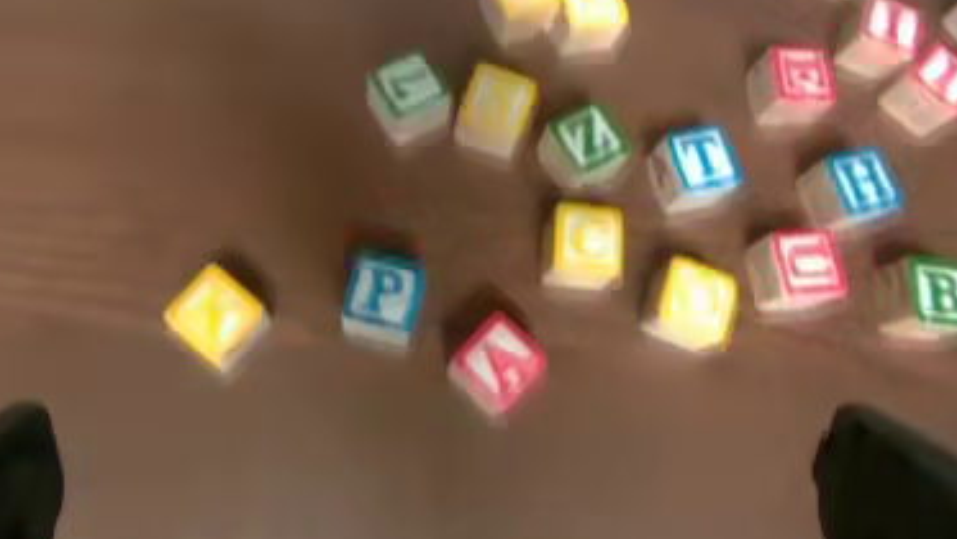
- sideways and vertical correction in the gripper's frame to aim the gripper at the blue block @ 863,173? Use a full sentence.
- Move the gripper 20.3 cm to the right and 10.6 cm down.
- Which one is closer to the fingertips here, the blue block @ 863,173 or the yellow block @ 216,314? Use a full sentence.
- Between the blue block @ 863,173 and the yellow block @ 216,314, my fingertips are closest to the yellow block.
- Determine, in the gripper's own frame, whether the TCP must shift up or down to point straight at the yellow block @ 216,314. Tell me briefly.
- Move the gripper down.
